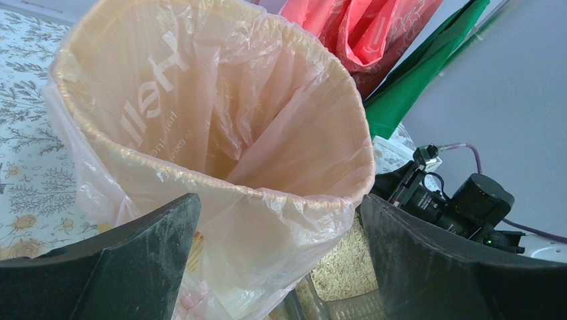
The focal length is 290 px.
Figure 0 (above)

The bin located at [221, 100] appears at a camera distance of 14.8 inches.
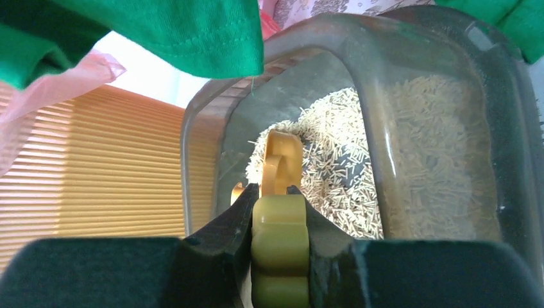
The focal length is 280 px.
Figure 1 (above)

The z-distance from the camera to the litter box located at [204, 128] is 10.8 inches.
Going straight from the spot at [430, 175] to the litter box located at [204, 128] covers 8.6 inches.
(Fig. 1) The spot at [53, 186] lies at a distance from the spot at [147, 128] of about 3.6 inches.
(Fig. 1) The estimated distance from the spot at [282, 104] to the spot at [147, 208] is 6.7 inches.
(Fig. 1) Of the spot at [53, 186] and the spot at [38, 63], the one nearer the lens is the spot at [38, 63].
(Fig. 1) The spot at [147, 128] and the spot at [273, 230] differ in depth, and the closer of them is the spot at [273, 230].
